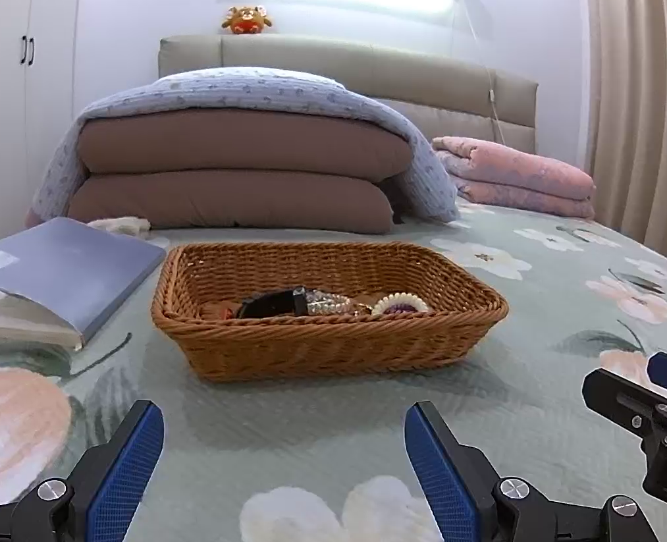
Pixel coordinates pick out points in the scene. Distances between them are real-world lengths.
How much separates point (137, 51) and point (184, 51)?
1.128 ft

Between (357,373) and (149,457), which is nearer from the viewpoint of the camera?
(149,457)

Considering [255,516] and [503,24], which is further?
[503,24]

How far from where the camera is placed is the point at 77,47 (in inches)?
60.48

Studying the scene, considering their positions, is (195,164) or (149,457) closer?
(149,457)

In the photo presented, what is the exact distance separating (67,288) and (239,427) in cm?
23.7

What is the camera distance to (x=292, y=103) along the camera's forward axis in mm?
691

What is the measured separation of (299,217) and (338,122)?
0.646ft

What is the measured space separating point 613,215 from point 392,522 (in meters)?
2.263

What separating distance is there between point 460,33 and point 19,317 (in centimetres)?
223.3

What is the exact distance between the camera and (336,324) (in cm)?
27.1

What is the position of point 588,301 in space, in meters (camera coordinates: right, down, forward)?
(0.395, 0.040, 0.538)

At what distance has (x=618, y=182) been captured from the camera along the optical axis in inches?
69.42

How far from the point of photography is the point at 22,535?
46mm

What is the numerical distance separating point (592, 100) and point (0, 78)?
288.8 centimetres

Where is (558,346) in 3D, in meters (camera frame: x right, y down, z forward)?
(0.251, 0.078, 0.395)

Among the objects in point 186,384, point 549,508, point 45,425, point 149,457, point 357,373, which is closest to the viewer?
point 549,508

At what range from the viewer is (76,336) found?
30.3 centimetres

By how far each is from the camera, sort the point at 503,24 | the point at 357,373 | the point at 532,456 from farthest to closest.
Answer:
the point at 503,24
the point at 357,373
the point at 532,456

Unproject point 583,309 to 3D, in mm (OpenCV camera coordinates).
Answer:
(364, 49, 508)

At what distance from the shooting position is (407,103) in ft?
5.737

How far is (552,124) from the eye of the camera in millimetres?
2044

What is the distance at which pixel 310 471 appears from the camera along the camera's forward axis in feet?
0.723
